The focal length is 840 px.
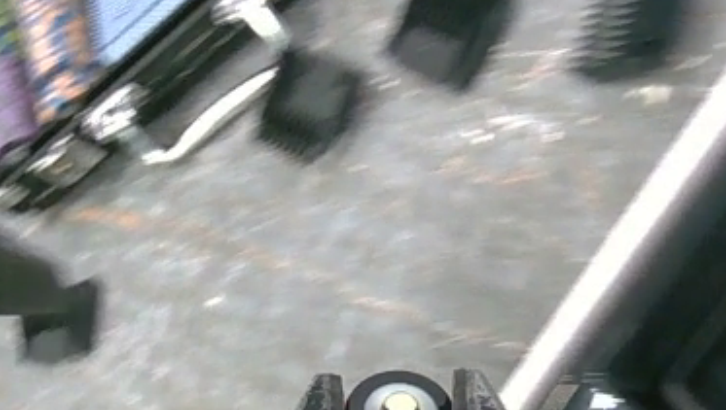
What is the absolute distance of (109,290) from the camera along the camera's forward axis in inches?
17.78

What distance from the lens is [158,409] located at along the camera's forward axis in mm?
403

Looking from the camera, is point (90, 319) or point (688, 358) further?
point (90, 319)

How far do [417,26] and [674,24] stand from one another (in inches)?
4.61

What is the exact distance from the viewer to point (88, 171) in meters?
0.494

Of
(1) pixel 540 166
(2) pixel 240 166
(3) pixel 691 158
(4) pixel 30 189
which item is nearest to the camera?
(3) pixel 691 158

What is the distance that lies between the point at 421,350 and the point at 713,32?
6.48 inches

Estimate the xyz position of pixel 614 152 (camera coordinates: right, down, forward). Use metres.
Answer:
(0.096, -0.020, 0.319)

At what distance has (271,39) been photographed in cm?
44.4

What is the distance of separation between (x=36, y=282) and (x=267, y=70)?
243 millimetres

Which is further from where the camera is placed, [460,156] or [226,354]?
[226,354]

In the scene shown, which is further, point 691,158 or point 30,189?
point 30,189

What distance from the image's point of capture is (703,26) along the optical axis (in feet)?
1.040

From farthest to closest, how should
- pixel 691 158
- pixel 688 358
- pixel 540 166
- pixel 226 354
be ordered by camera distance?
1. pixel 226 354
2. pixel 540 166
3. pixel 688 358
4. pixel 691 158

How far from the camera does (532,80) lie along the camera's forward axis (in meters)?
0.351

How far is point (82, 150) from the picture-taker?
1.526ft

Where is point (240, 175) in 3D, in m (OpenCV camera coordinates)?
(-0.060, -0.014, 0.427)

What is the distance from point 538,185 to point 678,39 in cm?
7.6

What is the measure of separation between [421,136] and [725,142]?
15.8cm

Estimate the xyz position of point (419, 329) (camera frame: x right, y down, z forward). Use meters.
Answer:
(0.023, 0.051, 0.338)

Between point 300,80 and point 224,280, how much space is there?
0.102m

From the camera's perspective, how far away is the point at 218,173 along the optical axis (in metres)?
0.436

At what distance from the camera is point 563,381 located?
0.779 ft
